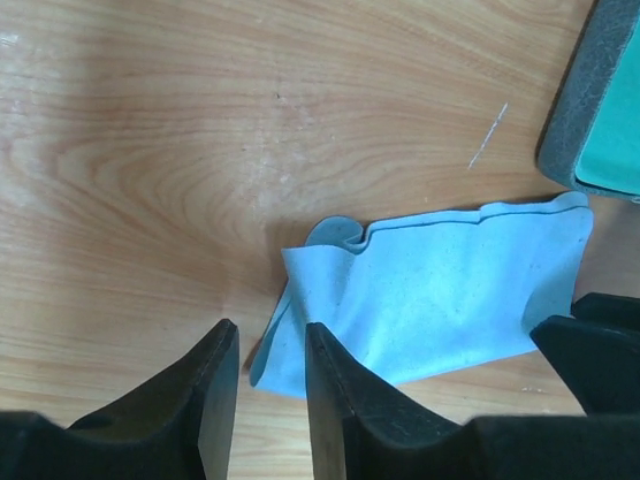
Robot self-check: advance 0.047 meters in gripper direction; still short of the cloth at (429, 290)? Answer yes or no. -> no
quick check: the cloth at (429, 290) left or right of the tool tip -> right
